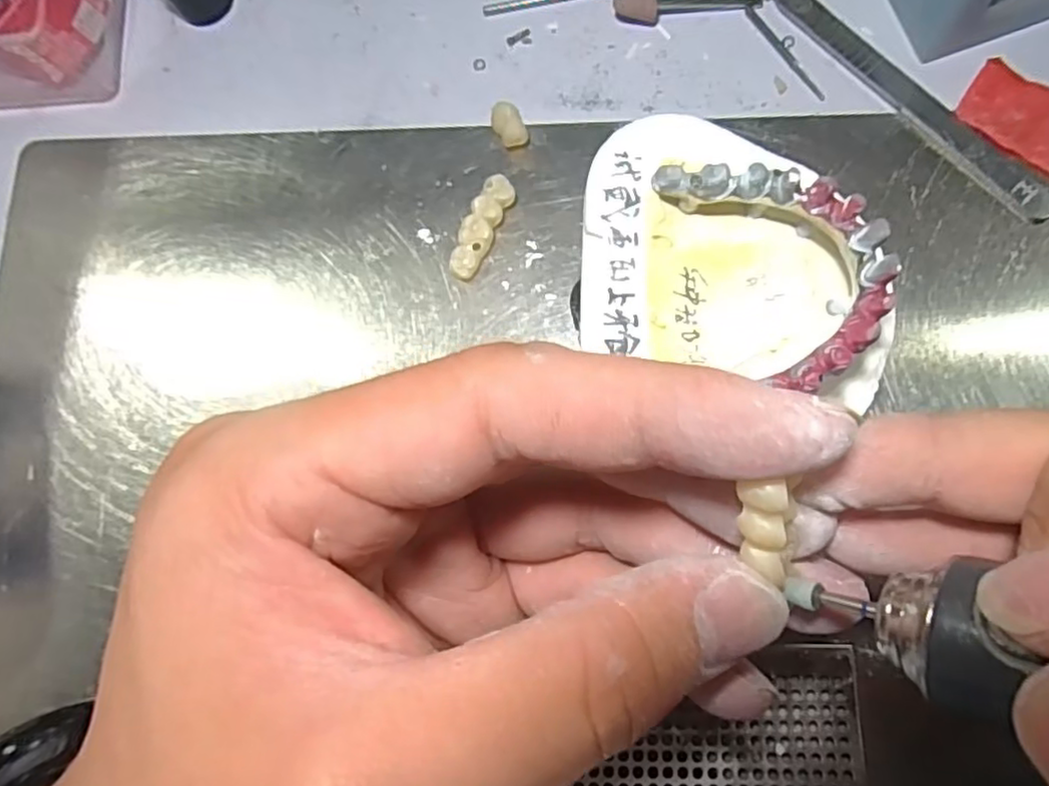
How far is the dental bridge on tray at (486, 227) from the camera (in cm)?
19.3
